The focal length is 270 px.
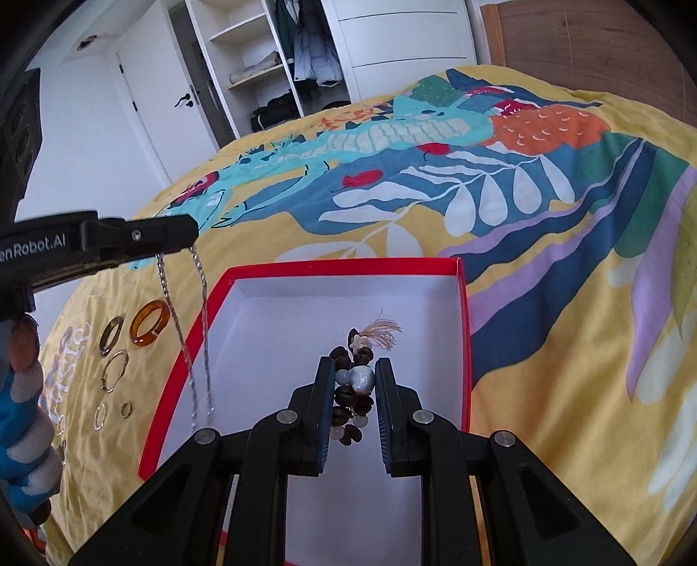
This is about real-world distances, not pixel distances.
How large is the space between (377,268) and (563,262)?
0.160 meters

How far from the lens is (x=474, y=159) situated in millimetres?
336

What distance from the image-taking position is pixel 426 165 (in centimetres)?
34.8

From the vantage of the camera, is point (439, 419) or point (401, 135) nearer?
point (439, 419)

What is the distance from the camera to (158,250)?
0.344 ft

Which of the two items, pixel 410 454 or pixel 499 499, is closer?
pixel 499 499

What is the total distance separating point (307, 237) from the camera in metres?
0.296

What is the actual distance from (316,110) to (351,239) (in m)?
1.653

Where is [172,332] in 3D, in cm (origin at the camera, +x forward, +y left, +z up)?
(26.0, 21.2, -4.2)

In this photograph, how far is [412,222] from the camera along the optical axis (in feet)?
0.866

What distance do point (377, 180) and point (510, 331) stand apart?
278 millimetres

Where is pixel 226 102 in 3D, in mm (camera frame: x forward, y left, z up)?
(1060, 702, 1068)

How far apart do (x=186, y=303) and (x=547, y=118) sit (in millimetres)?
618

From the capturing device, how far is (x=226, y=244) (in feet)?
1.140

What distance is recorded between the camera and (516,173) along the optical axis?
0.921 ft

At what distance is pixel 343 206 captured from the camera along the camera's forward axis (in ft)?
1.054

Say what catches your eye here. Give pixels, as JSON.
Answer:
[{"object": "open wardrobe", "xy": [279, 65]}, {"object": "silver chain", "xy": [205, 348]}]
